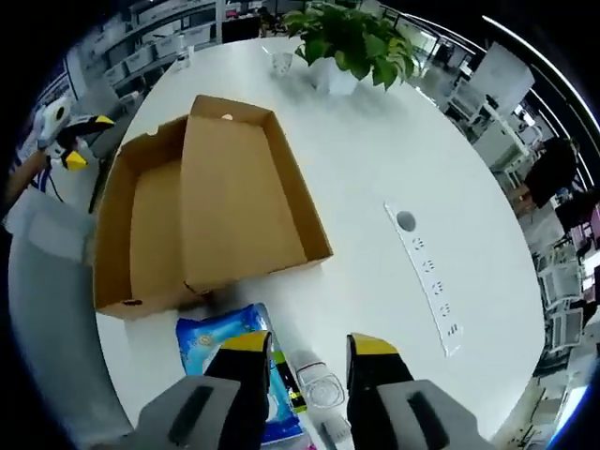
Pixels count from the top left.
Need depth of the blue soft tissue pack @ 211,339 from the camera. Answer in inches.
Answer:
7.2 inches
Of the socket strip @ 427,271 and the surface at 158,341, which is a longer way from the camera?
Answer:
The socket strip @ 427,271
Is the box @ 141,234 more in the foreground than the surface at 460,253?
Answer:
Yes
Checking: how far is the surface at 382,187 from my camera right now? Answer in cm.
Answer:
33.9 centimeters
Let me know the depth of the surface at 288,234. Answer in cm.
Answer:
26.0 centimeters
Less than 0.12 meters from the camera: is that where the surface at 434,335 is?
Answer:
No
